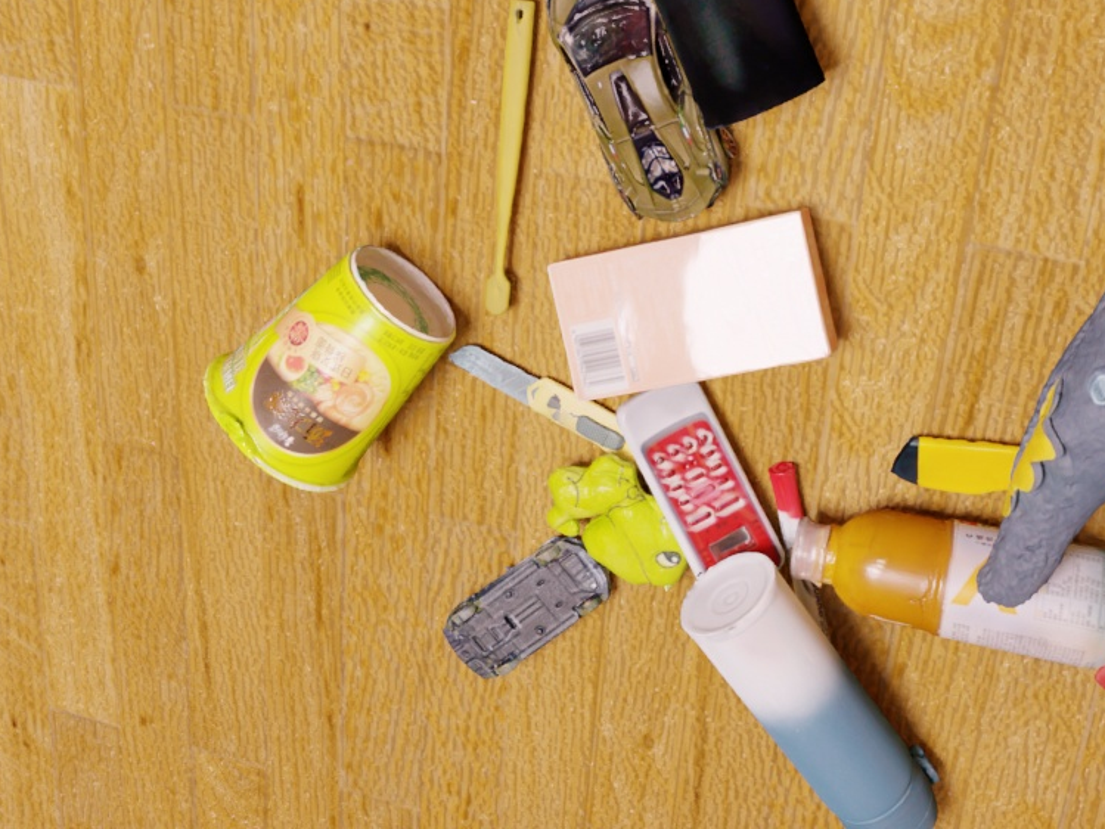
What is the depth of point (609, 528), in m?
0.829
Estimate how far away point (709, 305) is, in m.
0.765
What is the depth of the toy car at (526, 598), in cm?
88.4
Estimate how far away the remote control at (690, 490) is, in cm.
81.4
